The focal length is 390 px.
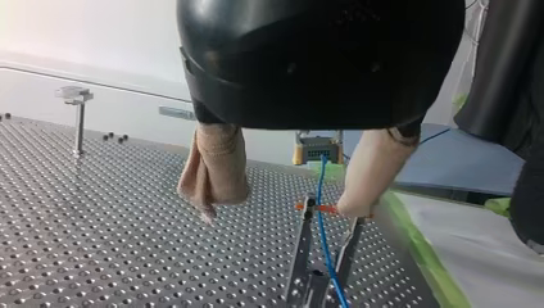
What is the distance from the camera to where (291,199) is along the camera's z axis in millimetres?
668

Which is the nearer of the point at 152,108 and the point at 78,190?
the point at 78,190

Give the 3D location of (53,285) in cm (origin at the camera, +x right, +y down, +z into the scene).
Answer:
(-19.7, 10.5, 34.5)

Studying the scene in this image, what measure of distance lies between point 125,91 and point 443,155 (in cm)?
97.4

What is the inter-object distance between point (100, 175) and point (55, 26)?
0.891 m

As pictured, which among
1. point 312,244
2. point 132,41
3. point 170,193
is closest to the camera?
point 312,244

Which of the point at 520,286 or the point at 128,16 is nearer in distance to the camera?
the point at 520,286

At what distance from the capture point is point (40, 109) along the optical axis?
1.212 metres

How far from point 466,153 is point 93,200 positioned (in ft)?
3.242

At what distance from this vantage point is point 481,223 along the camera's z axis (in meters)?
0.765

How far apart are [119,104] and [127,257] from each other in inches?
36.99

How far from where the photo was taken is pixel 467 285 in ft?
1.647

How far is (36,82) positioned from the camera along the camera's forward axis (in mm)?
1220

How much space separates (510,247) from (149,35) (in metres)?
1.146

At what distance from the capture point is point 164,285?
0.376 meters

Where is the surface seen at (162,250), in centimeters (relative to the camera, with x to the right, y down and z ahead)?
(-12.7, 9.4, 43.4)

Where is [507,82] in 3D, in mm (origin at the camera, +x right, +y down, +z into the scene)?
(708, -256, 1200)

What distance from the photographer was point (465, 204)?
0.858m

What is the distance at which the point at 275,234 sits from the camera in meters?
0.526

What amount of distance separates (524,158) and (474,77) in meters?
0.351

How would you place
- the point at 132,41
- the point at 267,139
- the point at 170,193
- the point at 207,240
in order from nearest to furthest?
the point at 207,240 < the point at 170,193 < the point at 267,139 < the point at 132,41

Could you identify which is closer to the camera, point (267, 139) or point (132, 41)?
point (267, 139)

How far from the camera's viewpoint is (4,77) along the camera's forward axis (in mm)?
1212
